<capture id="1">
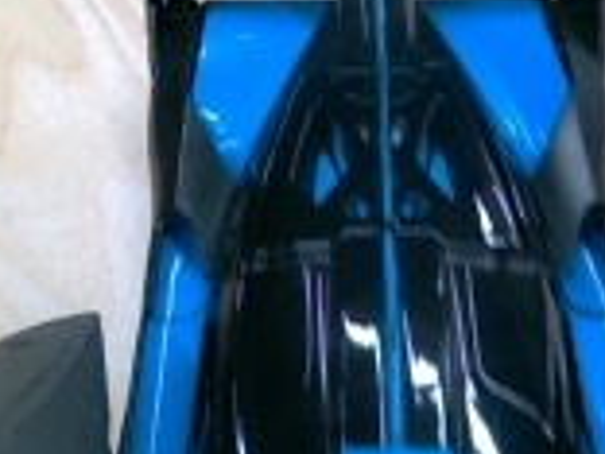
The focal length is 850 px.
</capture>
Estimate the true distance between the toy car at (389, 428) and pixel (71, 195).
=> ~0.082 m
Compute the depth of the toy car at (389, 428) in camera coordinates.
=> ~0.089 m
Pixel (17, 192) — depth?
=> ~0.149 m
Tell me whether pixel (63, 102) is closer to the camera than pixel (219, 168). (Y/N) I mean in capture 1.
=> N
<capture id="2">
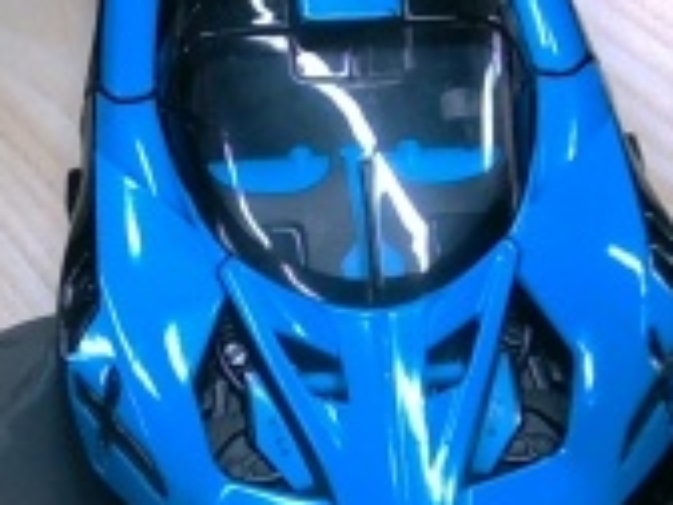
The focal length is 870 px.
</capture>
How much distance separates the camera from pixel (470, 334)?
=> ~0.079 m
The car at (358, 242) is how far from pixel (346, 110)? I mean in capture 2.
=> ~0.014 m
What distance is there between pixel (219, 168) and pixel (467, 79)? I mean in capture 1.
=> ~0.036 m
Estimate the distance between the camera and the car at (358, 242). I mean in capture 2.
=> ~0.082 m
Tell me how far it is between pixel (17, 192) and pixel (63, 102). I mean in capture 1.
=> ~0.021 m
